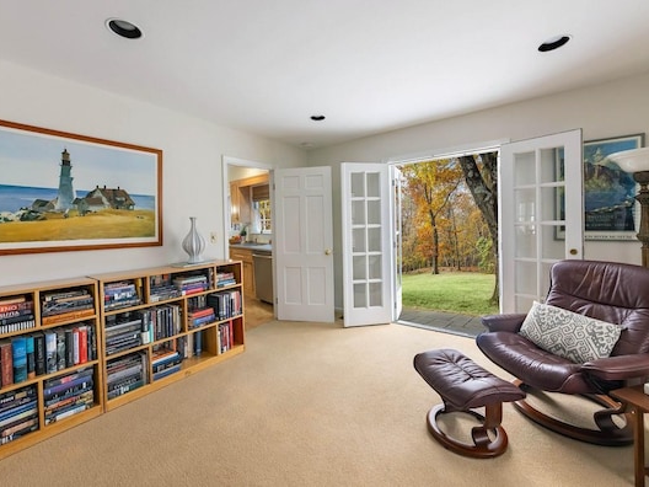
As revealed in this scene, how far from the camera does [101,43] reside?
1891 millimetres

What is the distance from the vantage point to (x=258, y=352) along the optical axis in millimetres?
3159

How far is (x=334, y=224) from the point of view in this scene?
15.0 feet

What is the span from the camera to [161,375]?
8.23 feet

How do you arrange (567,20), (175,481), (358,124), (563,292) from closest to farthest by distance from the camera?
(175,481), (567,20), (563,292), (358,124)

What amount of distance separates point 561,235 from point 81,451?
12.9 ft

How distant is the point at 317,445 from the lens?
181 cm

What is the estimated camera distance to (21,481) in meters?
1.52

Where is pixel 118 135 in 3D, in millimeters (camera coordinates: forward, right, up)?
(2622, -1790, 932)

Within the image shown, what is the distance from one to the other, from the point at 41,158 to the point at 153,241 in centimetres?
102

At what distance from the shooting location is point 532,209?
10.2ft

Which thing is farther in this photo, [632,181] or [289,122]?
[289,122]

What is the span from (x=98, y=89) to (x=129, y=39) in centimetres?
90

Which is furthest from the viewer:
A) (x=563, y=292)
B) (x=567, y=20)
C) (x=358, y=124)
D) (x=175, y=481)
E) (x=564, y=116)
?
(x=358, y=124)

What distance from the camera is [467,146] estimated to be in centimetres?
354

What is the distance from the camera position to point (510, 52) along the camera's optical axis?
228 cm

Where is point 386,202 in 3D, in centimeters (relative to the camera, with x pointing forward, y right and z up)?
(403, 77, 52)

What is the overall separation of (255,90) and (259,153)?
1395mm

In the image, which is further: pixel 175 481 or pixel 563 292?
pixel 563 292

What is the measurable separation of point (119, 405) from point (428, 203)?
6.48m

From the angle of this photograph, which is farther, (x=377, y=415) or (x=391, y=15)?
(x=377, y=415)

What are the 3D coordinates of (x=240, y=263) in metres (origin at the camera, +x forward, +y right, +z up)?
(3.22, -0.89, -0.21)

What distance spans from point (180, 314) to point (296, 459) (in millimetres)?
1608
